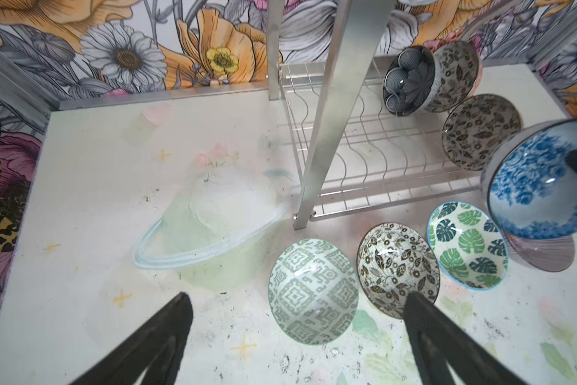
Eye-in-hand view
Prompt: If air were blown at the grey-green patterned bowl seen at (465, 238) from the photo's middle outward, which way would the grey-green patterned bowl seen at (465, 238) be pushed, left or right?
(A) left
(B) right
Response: B

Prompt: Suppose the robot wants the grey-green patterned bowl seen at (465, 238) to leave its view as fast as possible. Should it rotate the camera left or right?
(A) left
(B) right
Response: A

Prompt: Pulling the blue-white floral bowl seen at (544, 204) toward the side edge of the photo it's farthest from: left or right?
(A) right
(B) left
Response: B

